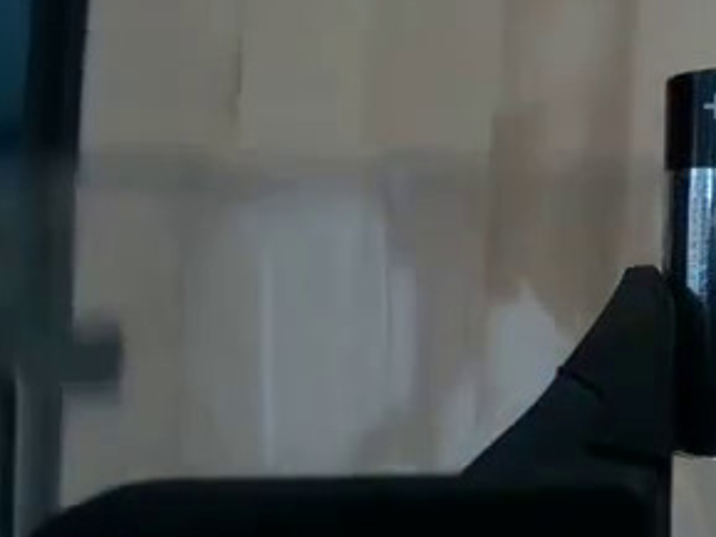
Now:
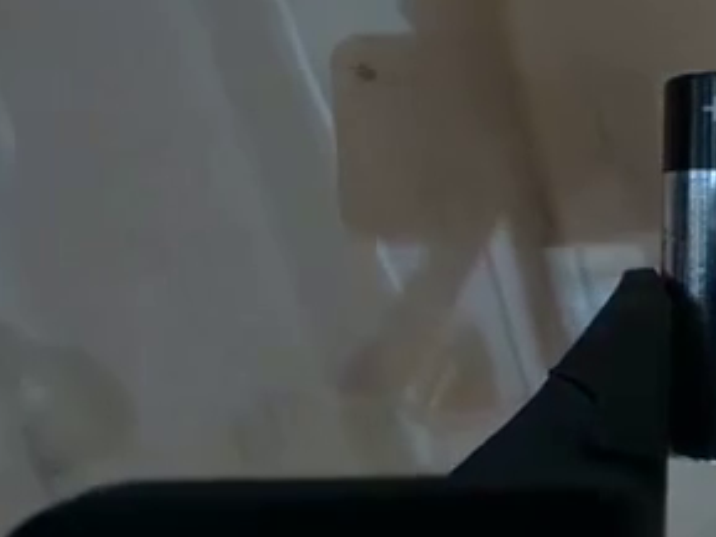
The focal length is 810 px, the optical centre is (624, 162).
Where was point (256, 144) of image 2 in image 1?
[488, 333]
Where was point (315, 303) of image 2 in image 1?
[484, 413]
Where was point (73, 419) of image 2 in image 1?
[342, 437]
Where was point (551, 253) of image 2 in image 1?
hidden
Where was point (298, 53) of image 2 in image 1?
[522, 301]
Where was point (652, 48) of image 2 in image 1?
hidden
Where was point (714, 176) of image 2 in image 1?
moved
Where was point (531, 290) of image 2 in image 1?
hidden
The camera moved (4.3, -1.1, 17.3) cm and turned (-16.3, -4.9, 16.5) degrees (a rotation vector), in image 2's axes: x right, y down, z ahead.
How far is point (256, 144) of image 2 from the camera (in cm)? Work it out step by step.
Match in image 1: (488, 333)
Lens distortion: small
Corrected for the turn = (488, 333) rotated by (16.3, 4.9, -16.5) degrees = (580, 123)
Disparity in x = 580 - 256 = 324 px
Pixels from centre = 580 - 624 = -44 px
Depth = (focal length * move right - pixels from centre * move ahead) / disparity = (810 * 4.3 - (-44) * 17.3) / 324 = (3483 - (-761.2)) / 324 = 4244.2 / 324 = 13.1 cm
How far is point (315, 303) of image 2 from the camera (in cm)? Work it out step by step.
Match in image 1: (484, 413)
Lens distortion: small
Corrected for the turn = (484, 413) rotated by (16.3, 4.9, -16.5) degrees = (600, 195)
Disparity in x = 600 - 315 = 285 px
Pixels from centre = 600 - 624 = -24 px
Depth = (focal length * move right - pixels from centre * move ahead) / disparity = (810 * 4.3 - (-24) * 17.3) / 285 = (3483 - (-415.2)) / 285 = 3898.2 / 285 = 13.7 cm
